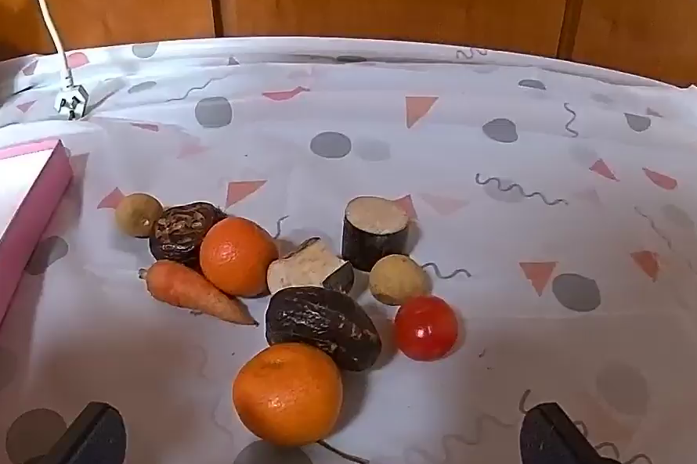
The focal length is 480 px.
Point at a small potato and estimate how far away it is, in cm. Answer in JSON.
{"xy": [399, 278], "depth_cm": 22.6}
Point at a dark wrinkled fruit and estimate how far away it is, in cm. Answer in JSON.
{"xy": [321, 318], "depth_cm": 18.0}
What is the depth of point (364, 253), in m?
0.248
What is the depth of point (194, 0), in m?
0.453
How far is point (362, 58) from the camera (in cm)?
46.7
